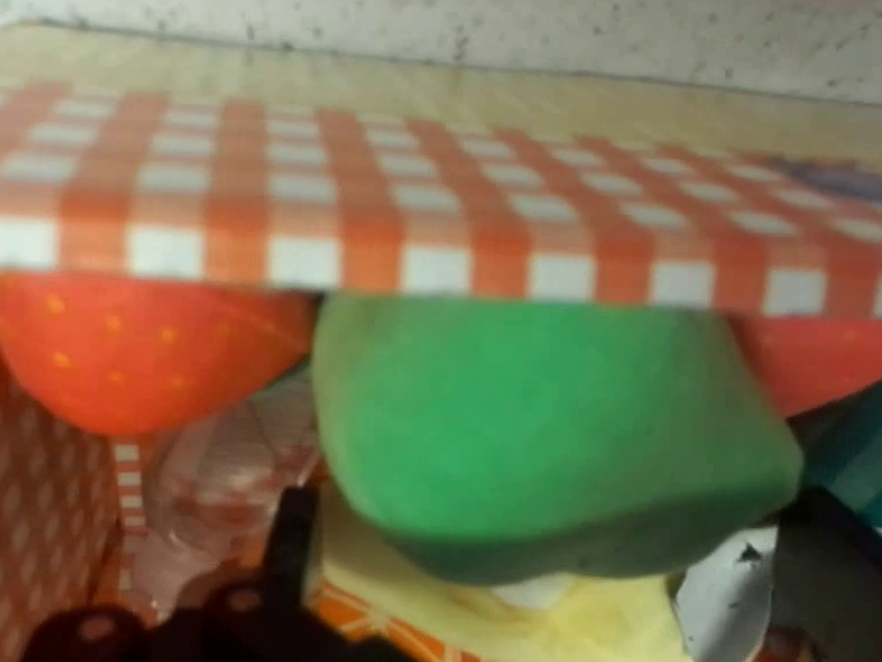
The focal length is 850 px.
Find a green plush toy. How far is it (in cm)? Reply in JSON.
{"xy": [556, 435], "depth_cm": 11.8}
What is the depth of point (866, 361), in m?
0.146
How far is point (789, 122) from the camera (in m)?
0.133
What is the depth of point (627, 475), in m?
0.121
